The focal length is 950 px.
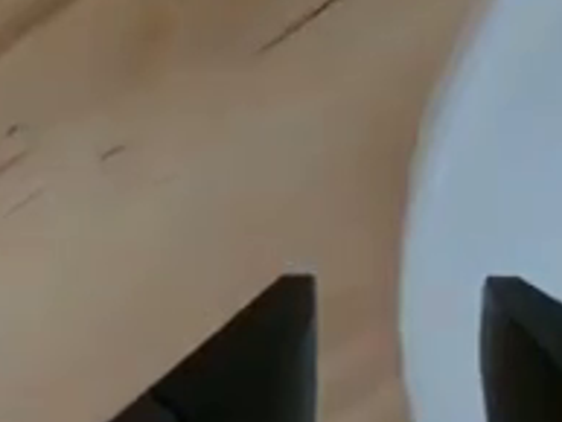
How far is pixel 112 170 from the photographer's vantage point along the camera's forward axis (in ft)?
0.606

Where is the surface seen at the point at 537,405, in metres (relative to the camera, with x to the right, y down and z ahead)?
(0.023, 0.018, 0.086)

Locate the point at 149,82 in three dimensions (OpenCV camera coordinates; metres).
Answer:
(-0.024, -0.024, 0.179)

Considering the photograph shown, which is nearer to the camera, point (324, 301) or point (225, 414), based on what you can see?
point (225, 414)

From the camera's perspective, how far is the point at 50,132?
0.597ft

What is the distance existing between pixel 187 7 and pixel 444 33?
48 millimetres

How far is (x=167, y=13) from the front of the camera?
0.174 meters

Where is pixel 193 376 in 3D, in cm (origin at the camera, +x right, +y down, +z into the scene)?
(-0.7, 1.4, 8.0)

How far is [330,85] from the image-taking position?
0.178m

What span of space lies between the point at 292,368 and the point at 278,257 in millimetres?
109

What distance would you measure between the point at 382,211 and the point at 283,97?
3.0 centimetres

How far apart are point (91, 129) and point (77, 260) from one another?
27 millimetres

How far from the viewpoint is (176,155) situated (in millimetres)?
183

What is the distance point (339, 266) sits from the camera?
0.191 meters

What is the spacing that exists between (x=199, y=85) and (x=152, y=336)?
0.054 metres

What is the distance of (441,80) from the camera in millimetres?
178

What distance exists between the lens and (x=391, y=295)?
7.63 inches

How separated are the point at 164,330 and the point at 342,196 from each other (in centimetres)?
4.6

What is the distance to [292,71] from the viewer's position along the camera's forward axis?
0.177m
